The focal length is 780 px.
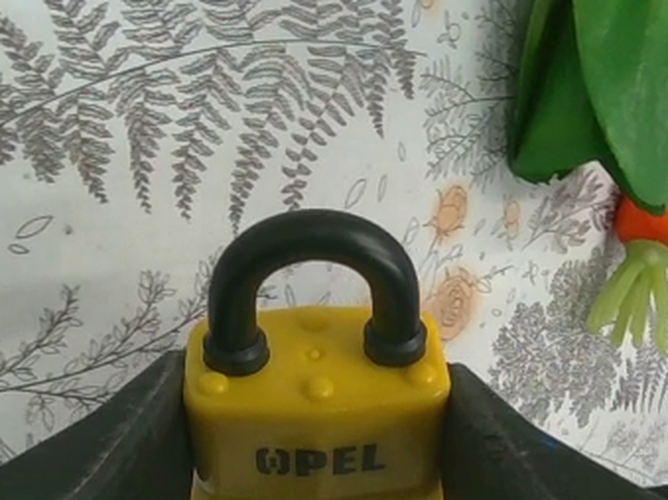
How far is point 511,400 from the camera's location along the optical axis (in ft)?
1.161

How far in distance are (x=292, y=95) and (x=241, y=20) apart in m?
0.027

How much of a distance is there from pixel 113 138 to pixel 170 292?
0.144 ft

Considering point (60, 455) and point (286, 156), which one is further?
point (286, 156)

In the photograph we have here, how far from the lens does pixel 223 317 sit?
118 mm

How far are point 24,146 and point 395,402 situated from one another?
104 millimetres

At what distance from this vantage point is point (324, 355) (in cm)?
12.8

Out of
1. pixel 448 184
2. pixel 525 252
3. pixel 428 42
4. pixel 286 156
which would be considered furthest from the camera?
pixel 525 252

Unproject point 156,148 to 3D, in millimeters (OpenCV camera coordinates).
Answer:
(-45, -26, 197)

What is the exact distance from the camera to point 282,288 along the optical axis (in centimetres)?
23.7

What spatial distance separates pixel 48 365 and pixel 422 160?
0.149 meters

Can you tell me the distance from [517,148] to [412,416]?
0.204 m

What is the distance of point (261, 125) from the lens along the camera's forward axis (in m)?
0.220

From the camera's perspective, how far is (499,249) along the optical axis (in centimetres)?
32.5

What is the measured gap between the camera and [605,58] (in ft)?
0.876

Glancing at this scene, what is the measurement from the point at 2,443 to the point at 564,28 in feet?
0.768

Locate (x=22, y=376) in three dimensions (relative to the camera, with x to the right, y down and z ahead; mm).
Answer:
(-73, 30, 180)

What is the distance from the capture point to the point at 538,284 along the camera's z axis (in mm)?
355

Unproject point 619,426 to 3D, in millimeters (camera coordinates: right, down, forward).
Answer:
(171, 106, 459)

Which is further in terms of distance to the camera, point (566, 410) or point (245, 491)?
point (566, 410)

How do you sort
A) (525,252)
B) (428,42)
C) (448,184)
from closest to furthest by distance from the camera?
(428,42), (448,184), (525,252)

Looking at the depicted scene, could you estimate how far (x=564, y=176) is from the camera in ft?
1.129

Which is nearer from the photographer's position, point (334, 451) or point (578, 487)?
point (578, 487)
